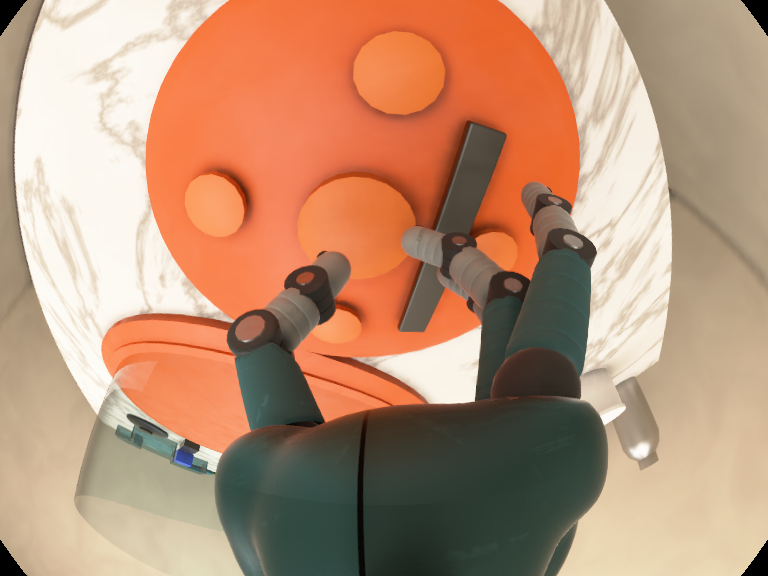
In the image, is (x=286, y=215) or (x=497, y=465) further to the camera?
(x=286, y=215)

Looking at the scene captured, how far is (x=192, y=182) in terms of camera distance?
141 millimetres

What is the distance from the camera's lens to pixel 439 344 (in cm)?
32.4

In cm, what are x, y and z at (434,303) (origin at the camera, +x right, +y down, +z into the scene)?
(4.1, 1.3, 22.4)

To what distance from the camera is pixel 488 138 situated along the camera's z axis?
135mm

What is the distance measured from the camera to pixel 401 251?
0.179 m

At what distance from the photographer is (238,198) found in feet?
0.501

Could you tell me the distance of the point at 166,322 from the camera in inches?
10.36

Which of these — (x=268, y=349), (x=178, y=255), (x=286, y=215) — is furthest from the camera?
(x=178, y=255)

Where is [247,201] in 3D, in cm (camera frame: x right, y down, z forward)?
(-9.2, -5.9, 16.5)

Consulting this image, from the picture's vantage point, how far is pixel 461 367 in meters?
0.365

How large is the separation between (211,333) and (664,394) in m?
1.257

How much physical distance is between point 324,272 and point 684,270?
1.359 meters

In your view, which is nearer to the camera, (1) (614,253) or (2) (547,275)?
(2) (547,275)

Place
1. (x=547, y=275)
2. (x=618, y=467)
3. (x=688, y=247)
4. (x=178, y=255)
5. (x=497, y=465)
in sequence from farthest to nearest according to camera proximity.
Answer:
(x=688, y=247) → (x=618, y=467) → (x=178, y=255) → (x=547, y=275) → (x=497, y=465)

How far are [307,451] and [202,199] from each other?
6.82 inches

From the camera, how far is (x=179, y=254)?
7.54 inches

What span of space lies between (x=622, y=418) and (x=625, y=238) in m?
0.599

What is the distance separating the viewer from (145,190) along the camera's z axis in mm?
168

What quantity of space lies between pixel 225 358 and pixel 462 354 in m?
0.298

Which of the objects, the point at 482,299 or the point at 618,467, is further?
the point at 618,467

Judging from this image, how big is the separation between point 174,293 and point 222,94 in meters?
0.228

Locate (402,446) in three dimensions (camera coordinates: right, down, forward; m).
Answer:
(0.002, 0.020, 0.031)
